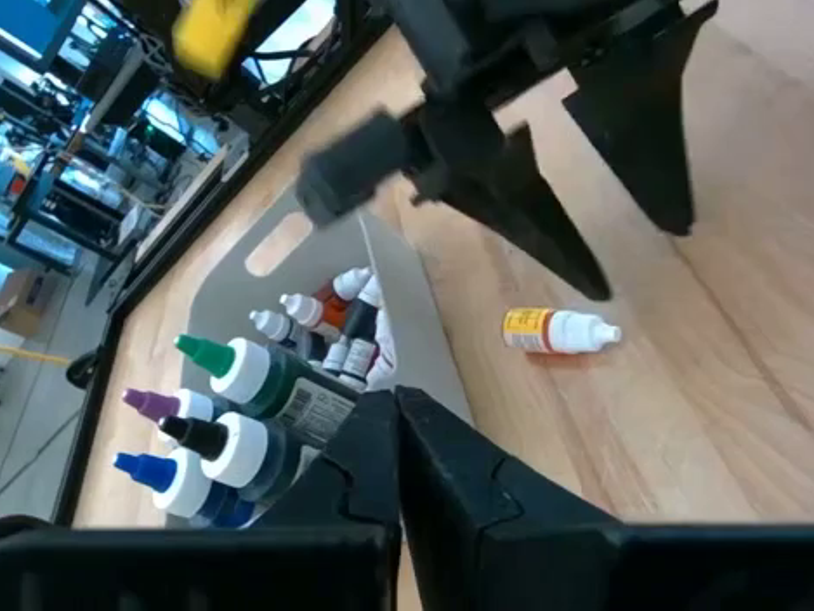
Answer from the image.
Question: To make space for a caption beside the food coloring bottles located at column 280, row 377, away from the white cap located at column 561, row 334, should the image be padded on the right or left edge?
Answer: left

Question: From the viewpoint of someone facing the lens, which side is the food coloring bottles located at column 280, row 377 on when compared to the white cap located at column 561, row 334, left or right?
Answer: right

